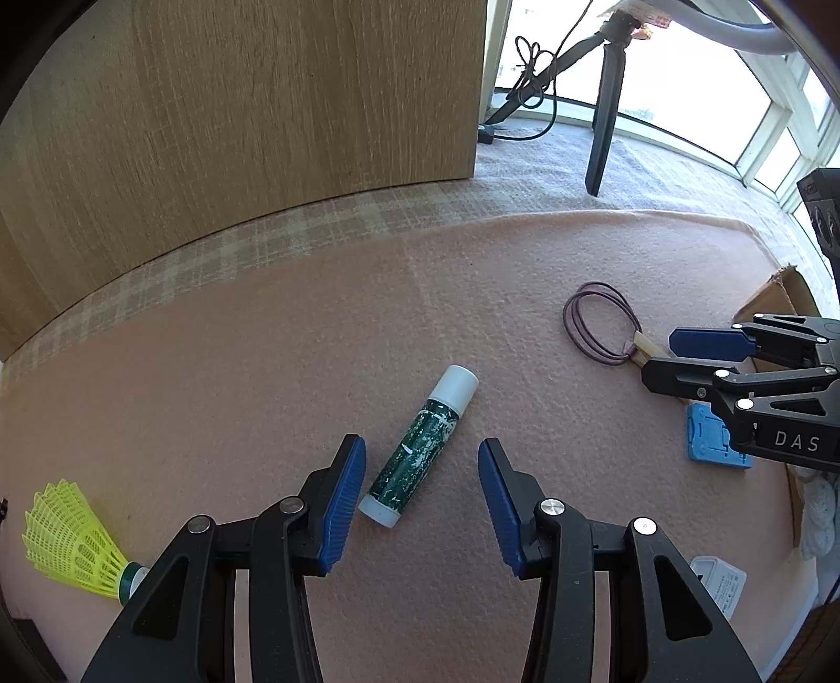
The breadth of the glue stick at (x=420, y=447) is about 1.5 centimeters.
